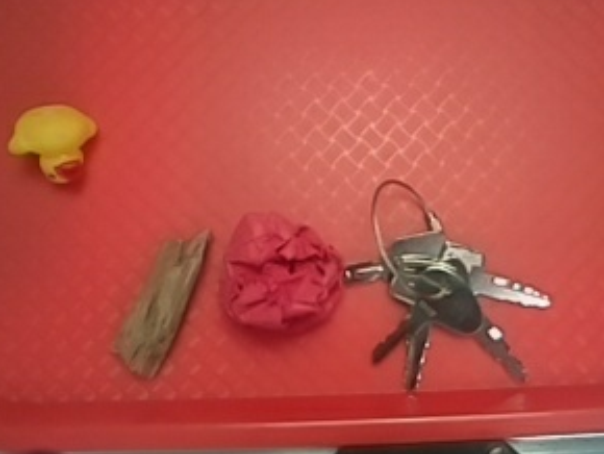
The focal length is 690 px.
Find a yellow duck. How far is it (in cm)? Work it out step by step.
Position in the image: (55, 140)
Edges: (21, 117), (84, 158)
Size in the image = sqrt((84 - 21)^2 + (158 - 117)^2) = 75 px
Physical size ≈ 3.0 cm
Distance from the camera = focal length * physical size / size in the image = 690 * 3.0 / 75 = 27.6 cm
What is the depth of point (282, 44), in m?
0.301
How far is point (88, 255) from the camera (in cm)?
29.2
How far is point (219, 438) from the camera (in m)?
0.278
